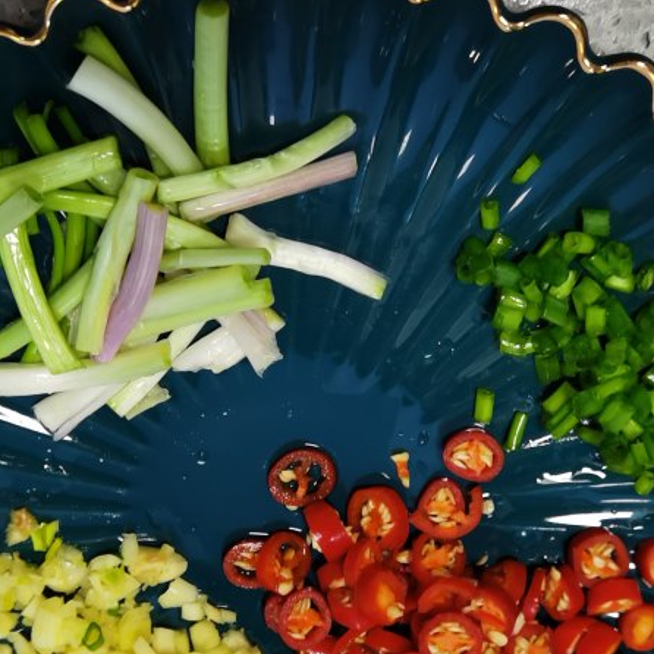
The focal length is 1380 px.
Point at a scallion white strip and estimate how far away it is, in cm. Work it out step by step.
Location: (258, 164)
Edges: (159, 198), (354, 132)
Span in the image = √((354 − 159)² + (198 − 132)²) = 206 px
Physical span ≈ 4.2 cm
Distance = focal length × physical span ÷ span in the image = 1380 × 4.2 ÷ 206 = 28.1 cm
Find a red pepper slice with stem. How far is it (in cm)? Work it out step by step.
Location: (447, 509)
Edges: (412, 516), (483, 502)
Span in the image = √((483 − 412)² + (516 − 502)²) = 72 px
Physical span ≈ 1.6 cm
Distance = focal length × physical span ÷ span in the image = 1380 × 1.6 ÷ 72 = 30.7 cm
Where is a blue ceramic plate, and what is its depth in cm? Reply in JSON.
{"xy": [195, 469], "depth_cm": 31.4}
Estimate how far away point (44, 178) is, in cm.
27.7
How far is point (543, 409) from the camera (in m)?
0.309
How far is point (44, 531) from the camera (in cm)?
31.1
